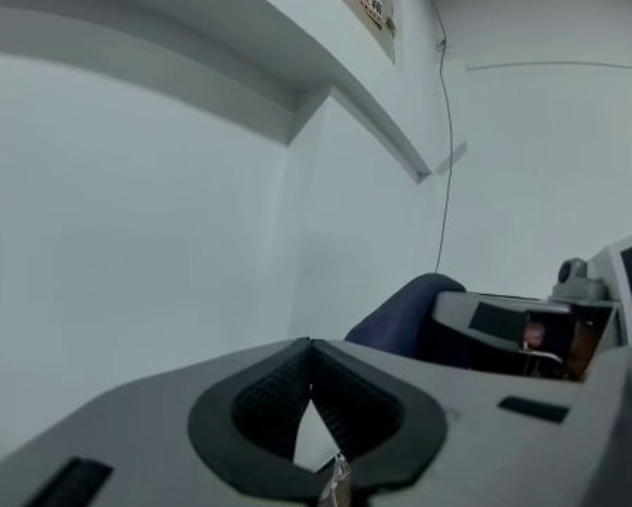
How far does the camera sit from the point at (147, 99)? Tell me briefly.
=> The depth of the point at (147, 99) is 10.1 inches.
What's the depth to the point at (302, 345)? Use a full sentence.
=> The z-distance from the camera to the point at (302, 345) is 4.0 inches.
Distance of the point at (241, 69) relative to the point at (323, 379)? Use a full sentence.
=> The point at (323, 379) and the point at (241, 69) sit about 21.9 inches from each other.
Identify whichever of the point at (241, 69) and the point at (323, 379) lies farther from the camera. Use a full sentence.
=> Of the point at (241, 69) and the point at (323, 379), the more distant from the viewpoint is the point at (241, 69).
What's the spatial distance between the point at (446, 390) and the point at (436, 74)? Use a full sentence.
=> The estimated distance from the point at (436, 74) to the point at (446, 390) is 53.1 inches.
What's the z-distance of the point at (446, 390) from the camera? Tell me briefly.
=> The depth at the point at (446, 390) is 2.3 inches.
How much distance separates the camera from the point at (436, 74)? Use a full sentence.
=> The point at (436, 74) lies at roughly 31.4 inches from the camera.
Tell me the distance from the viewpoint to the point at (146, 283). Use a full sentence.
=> The point at (146, 283) appears at a camera distance of 13.1 inches.
